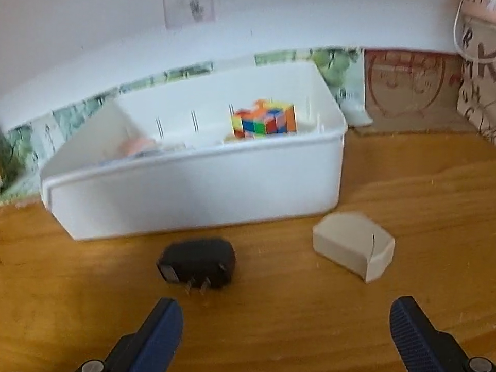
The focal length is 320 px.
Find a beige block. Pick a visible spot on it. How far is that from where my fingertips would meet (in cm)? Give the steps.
Where the fingertips would meet: at (290, 303), depth: about 12.9 cm
Beige block: at (353, 247), depth: about 22.3 cm
Forward = object depth - fingertip depth = 22.3 - 12.9 = 9.4 cm
Right of the fingertips: about 4.5 cm
Down from the fingertips: about -1.5 cm
Distance = sqrt(forward^2 + right^2 + down^2) = sqrt(9.4^2 + 4.5^2 + (-1.5)^2) = 10.5 cm
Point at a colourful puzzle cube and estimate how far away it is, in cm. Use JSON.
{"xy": [265, 119], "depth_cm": 33.5}
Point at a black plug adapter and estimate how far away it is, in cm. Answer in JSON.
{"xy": [198, 259], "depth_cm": 22.9}
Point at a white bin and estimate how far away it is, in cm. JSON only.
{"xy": [201, 187], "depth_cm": 25.5}
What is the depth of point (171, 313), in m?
0.102
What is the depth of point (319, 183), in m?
0.260
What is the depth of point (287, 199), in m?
0.270
